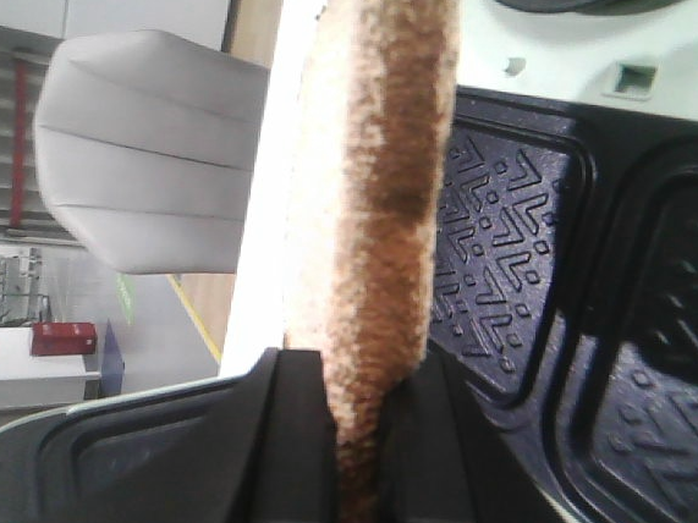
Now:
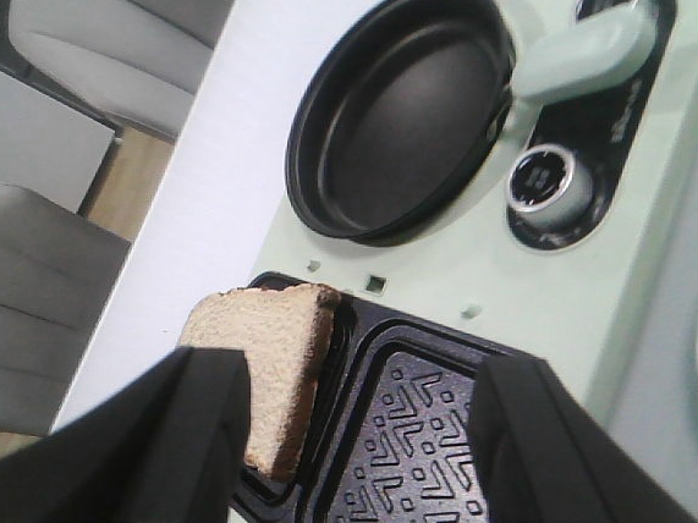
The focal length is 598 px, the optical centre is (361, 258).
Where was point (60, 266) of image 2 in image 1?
[213, 109]
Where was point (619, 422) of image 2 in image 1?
out of view
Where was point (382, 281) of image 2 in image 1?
[646, 73]
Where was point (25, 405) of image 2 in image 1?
[214, 246]
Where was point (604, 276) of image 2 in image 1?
out of view
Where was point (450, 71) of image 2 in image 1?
out of view
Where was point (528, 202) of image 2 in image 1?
out of view
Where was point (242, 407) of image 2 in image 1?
on the gripper
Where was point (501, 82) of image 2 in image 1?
out of view
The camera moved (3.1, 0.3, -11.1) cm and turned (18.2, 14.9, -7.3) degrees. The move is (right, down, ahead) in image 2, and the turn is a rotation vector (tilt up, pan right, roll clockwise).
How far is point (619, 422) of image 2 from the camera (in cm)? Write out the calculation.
In image 1: out of view, so can't triangulate
Depth ≈ 28.5 cm
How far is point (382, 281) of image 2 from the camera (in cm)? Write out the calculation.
In image 1: (646, 73)
Lens distortion: small
Without the rotation = (646, 73) rotated by (-18.2, -14.9, 7.3) degrees = (473, 300)
Disparity in x = 473 - 382 = 91 px
Pixels from centre = 473 - 361 = 112 px
Depth = (focal length × move right - pixels from centre × move ahead) / disparity = (598 × 3.1 - 112 × (-11.1)) / 91 = (1853.8 - (-1243.2)) / 91 = 3097 / 91 = 34.0 cm
